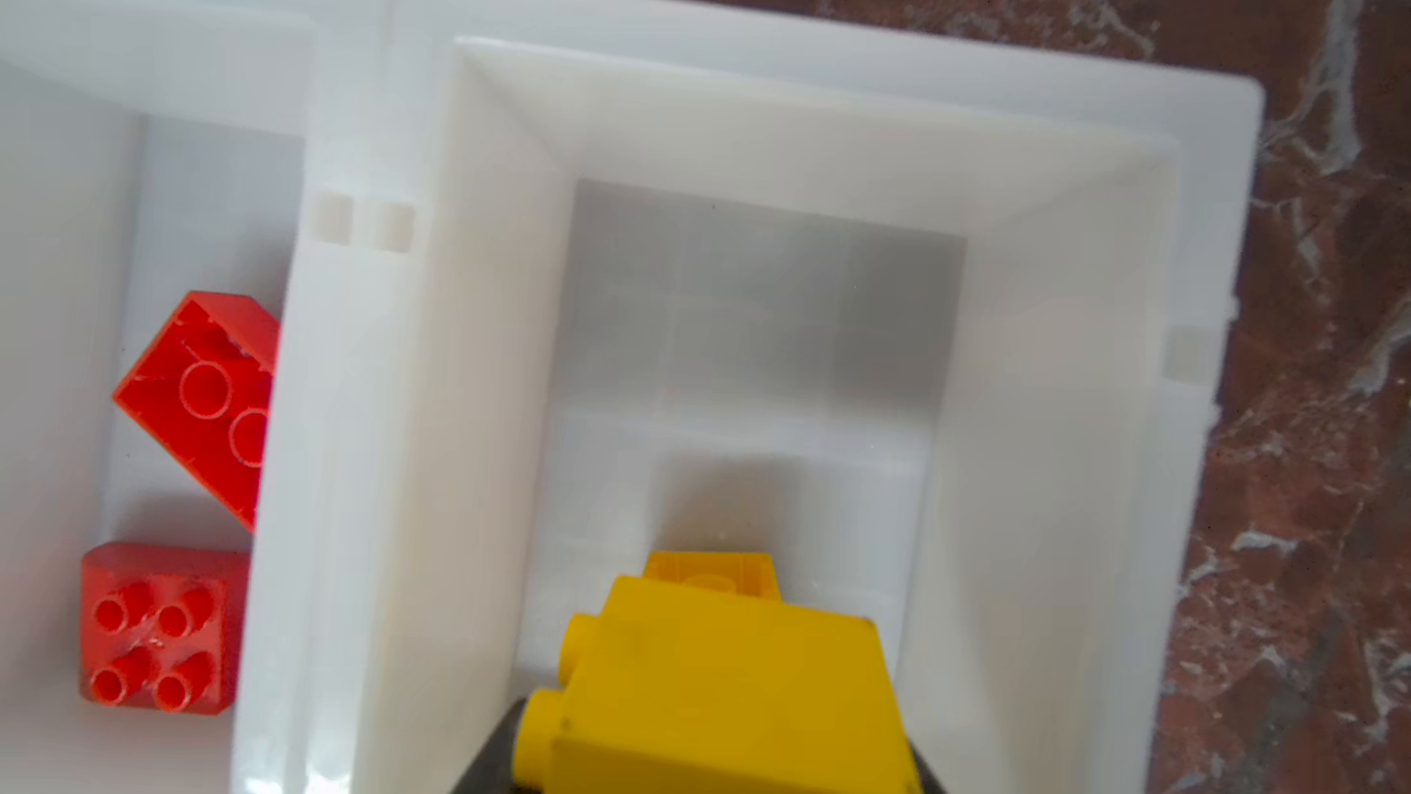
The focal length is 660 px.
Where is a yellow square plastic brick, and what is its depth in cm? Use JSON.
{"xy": [738, 675], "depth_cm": 8.2}
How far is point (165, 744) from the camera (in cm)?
16.2
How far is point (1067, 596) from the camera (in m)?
0.10
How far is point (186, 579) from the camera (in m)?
0.16
